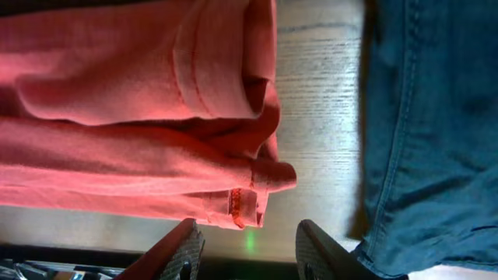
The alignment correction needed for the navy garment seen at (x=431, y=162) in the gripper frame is 0.069 meters to the right and 0.024 meters up.
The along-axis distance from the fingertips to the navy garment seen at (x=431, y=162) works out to 0.010 meters.
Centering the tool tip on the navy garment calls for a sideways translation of 0.069 meters to the right.
